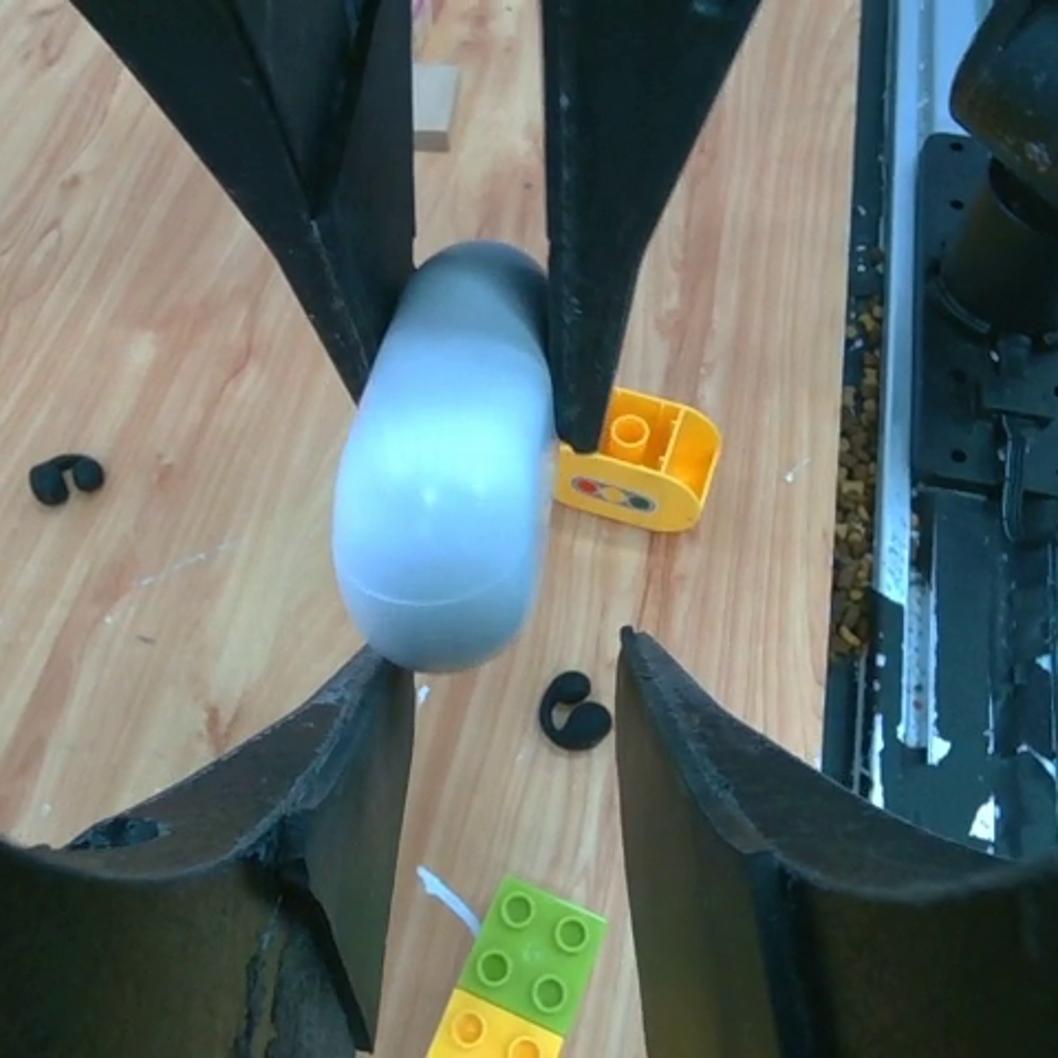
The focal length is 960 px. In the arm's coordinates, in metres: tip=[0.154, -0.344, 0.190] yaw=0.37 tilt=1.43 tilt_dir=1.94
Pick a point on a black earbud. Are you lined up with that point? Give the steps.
Black earbud: pixel (80, 472)
Where the gripper would land if lowered vertically: (514, 649)
Gap right in the picture ≈ -0.176 m
Gap up in the picture ≈ 0.147 m
Picture right, in the arm's axes = (cos(yaw), sin(yaw)) = (cos(0.37), sin(0.37)) = (0.932, 0.362)
Picture up, in the arm's axes = (-sin(yaw), cos(yaw)) = (-0.362, 0.932)
Move = gap right · picture right + gap up · picture up = -0.176 · (0.932, 0.362) + 0.147 · (-0.362, 0.932) = (-0.217, 0.073) m
New position = tip + move = (0.154, -0.344) + (-0.217, 0.073) = (-0.063, -0.271) m
Length of the move = √((-0.217)² + 0.073²) = 0.229 m
Lined up (within 0.02 m)? 0.229 ≥ 0.02, so no
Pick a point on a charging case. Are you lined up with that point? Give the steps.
Charging case: pixel (444, 488)
Where the gripper would land if lowered vertically: (514, 649)
Gap right in the picture ≈ -0.006 m
Gap up in the picture ≈ -0.005 m, after correcting for the viewing angle (in raw pixels, the point is above the landing spot)
Picture right, in the arm's axes = (cos(yaw), sin(yaw)) = (cos(0.37), sin(0.37)) = (0.932, 0.362)
Picture up, in the arm's axes = (-sin(yaw), cos(yaw)) = (-0.362, 0.932)
Move = gap right · picture right + gap up · picture up = -0.006 · (0.932, 0.362) + (-0.005) · (-0.362, 0.932) = (-0.004, -0.007) m
New position = tip + move = (0.154, -0.344) + (-0.004, -0.007) = (0.150, -0.351) m
Length of the move = √((-0.004)² + (-0.007)²) = 0.008 m
Lined up (within 0.02 m)? 0.008 < 0.02, so yes
